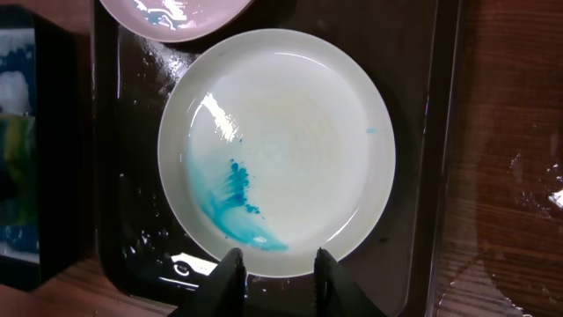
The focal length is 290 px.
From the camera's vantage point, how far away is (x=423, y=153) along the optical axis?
203 millimetres

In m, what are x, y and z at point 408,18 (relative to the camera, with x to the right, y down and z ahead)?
(0.091, -0.098, 0.199)

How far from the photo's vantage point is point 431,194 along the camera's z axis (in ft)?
0.67

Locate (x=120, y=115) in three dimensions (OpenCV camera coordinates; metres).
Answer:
(-0.152, -0.040, 0.273)

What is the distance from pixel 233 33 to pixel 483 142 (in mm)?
203

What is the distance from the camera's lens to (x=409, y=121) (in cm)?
20.4

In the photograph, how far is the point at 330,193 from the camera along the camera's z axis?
220mm

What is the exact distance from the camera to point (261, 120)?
0.23m

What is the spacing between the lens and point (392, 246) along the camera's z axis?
8.39 inches

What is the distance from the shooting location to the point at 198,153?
9.83 inches

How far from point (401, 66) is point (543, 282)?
174 millimetres

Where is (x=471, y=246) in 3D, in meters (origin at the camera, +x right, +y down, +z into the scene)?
(0.136, 0.063, 0.199)

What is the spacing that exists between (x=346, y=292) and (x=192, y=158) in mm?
211

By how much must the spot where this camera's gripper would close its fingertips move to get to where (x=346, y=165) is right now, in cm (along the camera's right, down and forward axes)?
(5.1, -2.8, 12.1)

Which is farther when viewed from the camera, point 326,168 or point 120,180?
point 120,180

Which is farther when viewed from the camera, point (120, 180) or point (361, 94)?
point (120, 180)

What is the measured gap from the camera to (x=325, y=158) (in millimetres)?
219

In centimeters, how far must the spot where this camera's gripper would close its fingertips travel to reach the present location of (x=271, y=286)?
16.6

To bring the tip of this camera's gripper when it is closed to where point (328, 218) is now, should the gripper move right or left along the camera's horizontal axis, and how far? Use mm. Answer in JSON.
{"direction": "right", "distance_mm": 39}

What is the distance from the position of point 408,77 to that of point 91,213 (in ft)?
1.05

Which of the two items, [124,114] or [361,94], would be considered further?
[124,114]

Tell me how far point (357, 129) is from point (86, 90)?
0.26 m

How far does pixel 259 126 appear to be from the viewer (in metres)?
0.23

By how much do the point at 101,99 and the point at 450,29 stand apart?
0.30 metres

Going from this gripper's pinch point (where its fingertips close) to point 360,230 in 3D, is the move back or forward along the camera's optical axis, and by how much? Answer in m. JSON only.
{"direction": "forward", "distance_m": 0.114}
